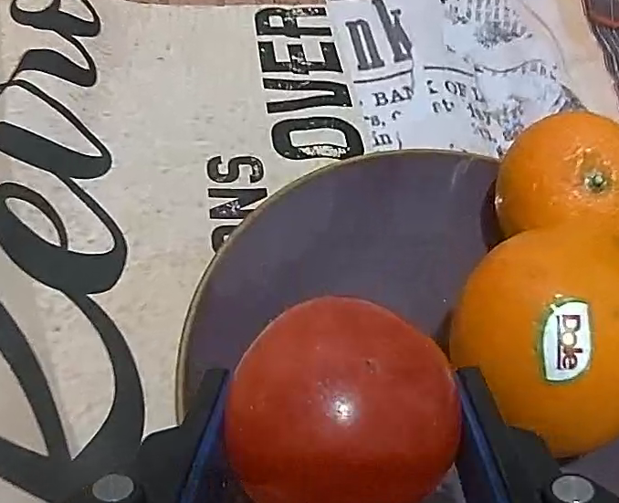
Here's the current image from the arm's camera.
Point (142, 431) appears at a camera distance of 15.3 centimetres.
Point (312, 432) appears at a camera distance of 9.2 centimetres.
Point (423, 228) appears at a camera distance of 19.9 centimetres.
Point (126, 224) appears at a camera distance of 20.2 centimetres.
